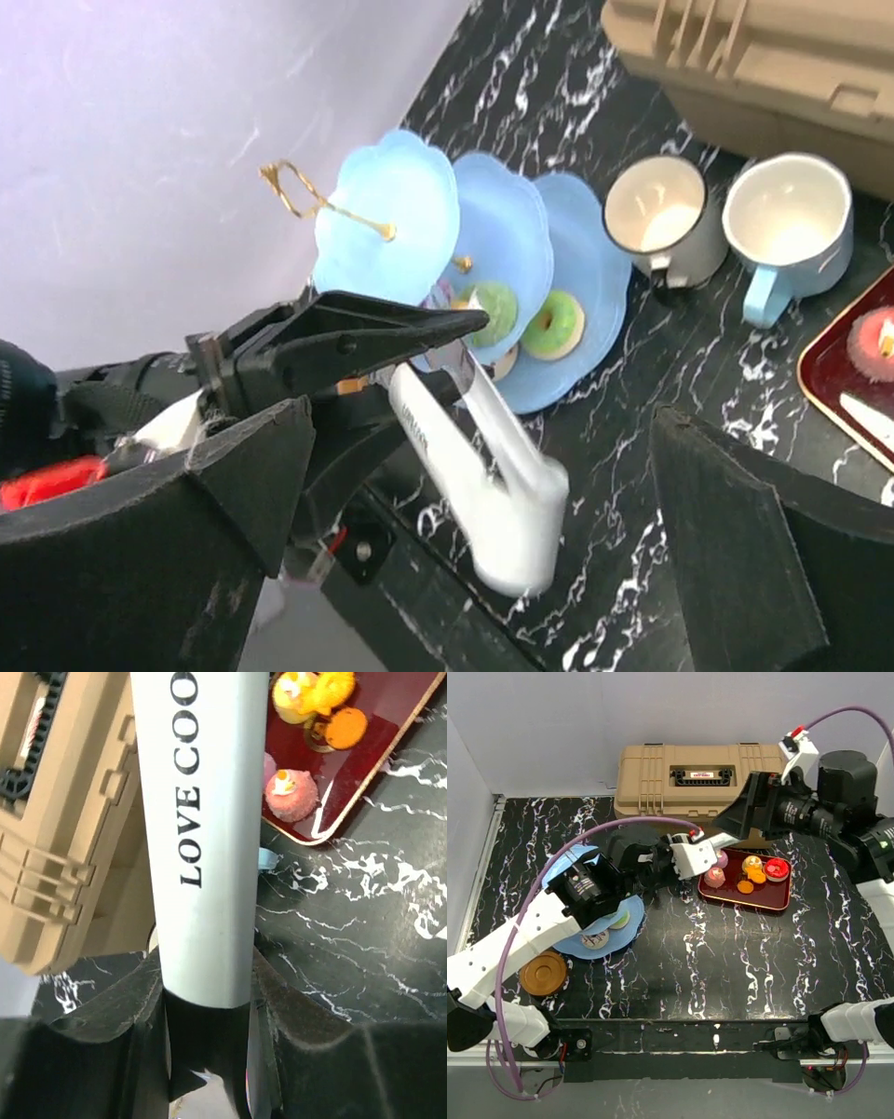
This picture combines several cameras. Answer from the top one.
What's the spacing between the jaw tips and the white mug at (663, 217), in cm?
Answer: About 38.1 cm
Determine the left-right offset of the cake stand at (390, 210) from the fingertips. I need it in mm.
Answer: Left 83 mm
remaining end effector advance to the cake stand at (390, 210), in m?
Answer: About 0.312 m
